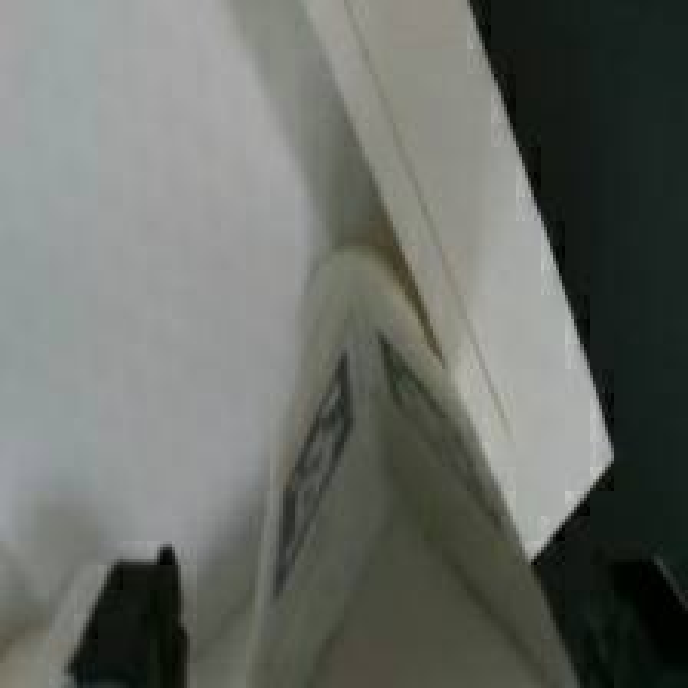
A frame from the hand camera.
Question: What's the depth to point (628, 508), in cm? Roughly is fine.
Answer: 16

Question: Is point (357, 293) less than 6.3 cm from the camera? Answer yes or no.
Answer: no

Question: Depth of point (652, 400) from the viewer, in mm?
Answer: 151

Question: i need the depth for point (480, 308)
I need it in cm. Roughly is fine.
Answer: 11

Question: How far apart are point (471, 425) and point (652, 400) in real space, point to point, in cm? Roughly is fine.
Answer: 8

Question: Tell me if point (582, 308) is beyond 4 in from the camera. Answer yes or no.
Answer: yes

